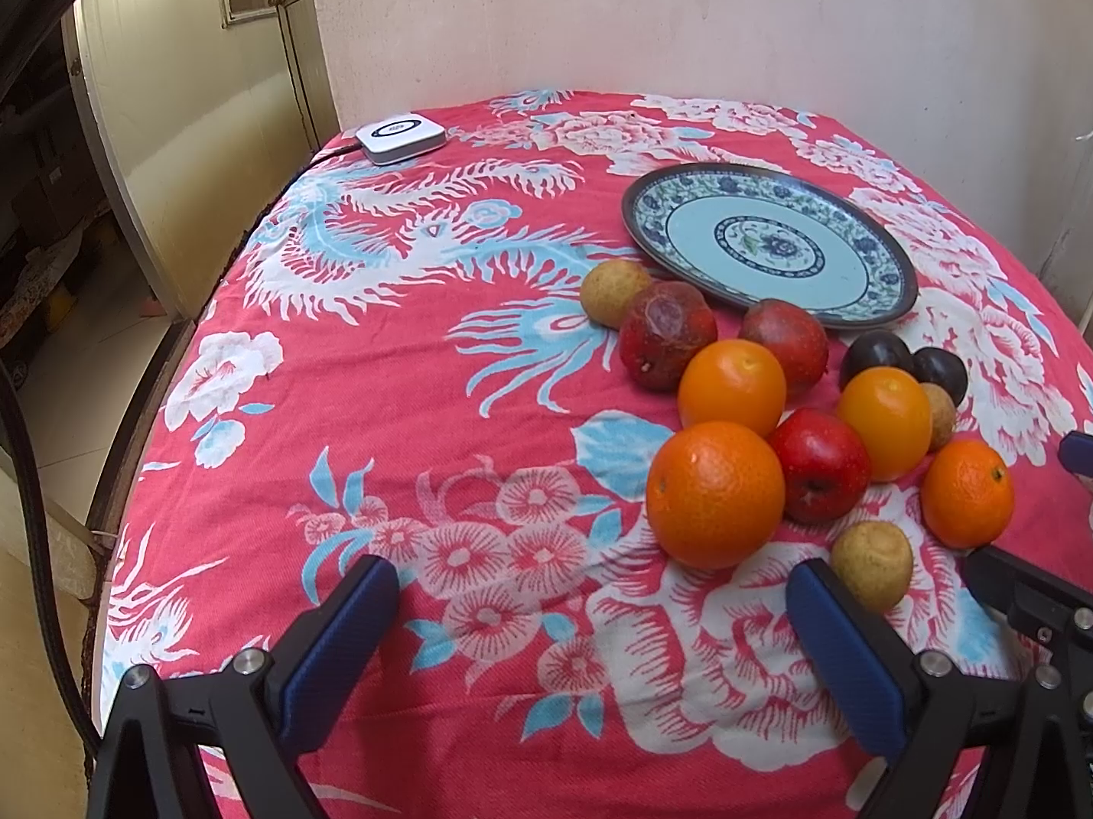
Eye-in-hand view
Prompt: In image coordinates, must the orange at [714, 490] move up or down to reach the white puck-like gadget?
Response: up

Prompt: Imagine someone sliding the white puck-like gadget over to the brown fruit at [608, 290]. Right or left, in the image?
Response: right

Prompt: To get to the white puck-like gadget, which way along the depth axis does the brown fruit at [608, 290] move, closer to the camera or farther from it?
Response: farther

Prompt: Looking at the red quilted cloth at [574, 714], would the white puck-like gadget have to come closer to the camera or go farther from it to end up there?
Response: closer

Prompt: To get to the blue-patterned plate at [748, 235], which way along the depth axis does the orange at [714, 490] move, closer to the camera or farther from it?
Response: farther

